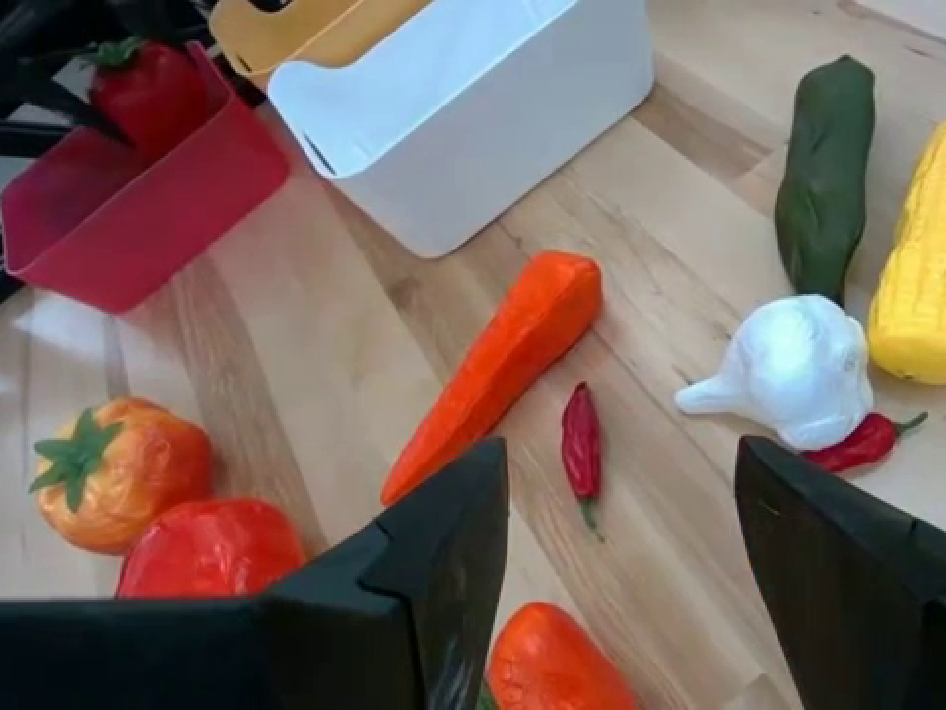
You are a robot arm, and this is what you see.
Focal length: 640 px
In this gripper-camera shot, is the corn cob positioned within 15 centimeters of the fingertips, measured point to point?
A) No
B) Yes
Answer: A)
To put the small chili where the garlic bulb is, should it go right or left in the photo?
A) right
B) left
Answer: A)
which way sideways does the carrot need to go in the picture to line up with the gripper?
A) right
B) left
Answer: A)
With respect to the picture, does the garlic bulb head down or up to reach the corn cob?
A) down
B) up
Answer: B)
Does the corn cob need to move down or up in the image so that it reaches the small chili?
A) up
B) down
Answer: B)
